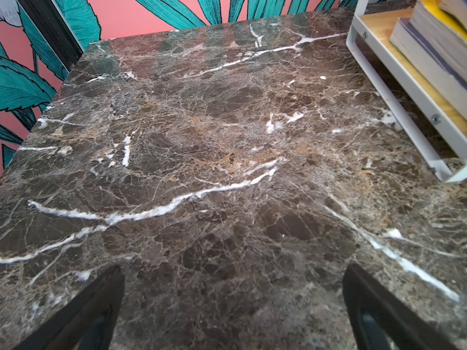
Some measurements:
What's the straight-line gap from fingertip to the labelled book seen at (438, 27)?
24.0 cm.
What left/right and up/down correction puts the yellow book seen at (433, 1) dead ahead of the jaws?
18.4 cm right, then 10.8 cm up.
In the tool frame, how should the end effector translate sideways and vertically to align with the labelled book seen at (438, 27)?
17.2 cm right, then 8.9 cm up.
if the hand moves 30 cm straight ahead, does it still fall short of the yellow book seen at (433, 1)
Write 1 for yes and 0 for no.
0
